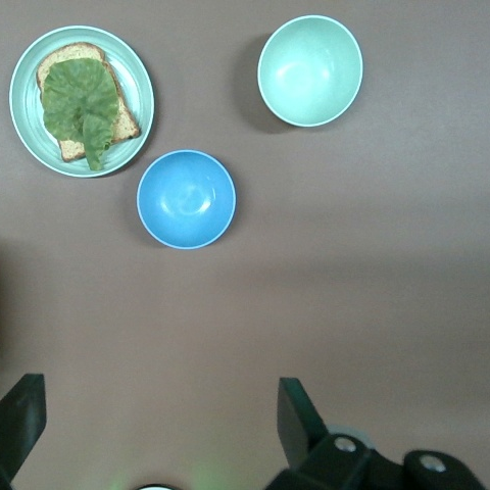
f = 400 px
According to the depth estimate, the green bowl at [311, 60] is 53.4 cm from the camera.
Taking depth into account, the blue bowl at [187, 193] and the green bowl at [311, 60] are 24.7 cm apart.
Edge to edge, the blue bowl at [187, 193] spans 13.4 cm.
